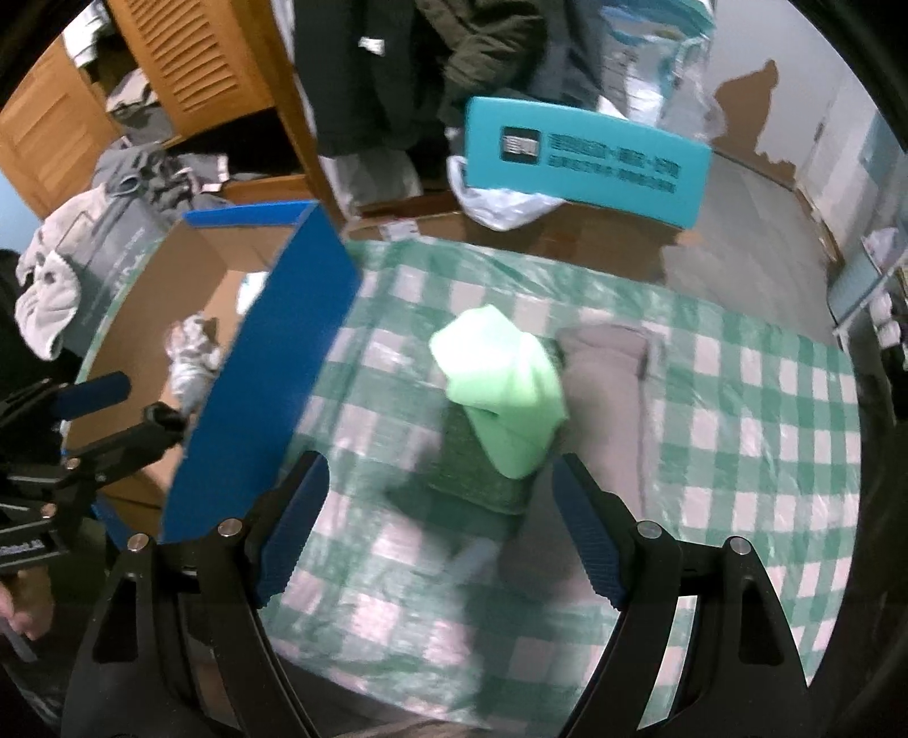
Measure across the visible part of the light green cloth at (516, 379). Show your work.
Real size ≈ 7.3 cm
Edge pixels: (466, 413), (549, 358)
Size in pixels = √((549 - 466)² + (413 - 358)²) = 100 px
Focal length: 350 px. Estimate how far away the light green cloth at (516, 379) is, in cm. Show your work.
Depth = focal length · real size / size in pixels = 350 · 7.3 / 100 = 25.6 cm
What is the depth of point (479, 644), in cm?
19.0
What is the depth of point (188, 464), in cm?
16.2
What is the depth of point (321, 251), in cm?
25.4
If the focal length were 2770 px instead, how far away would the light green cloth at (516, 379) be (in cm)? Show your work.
Depth = focal length · real size / size in pixels = 2770 · 7.3 / 100 = 202.2 cm
